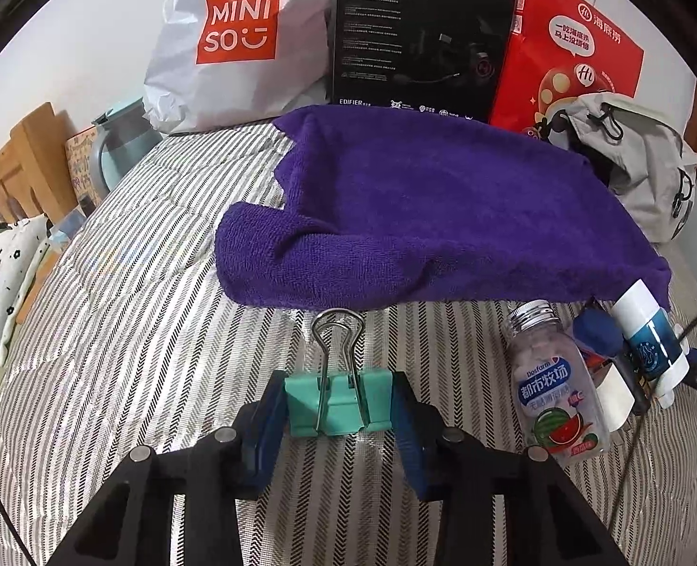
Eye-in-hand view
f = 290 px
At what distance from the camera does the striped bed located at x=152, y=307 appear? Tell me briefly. Around 5.6 inches.
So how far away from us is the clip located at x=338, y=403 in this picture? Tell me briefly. Maybe 4.0 inches.
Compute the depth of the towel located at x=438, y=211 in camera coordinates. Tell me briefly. 7.8 inches.
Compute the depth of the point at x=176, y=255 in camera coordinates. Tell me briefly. About 6.7 inches.
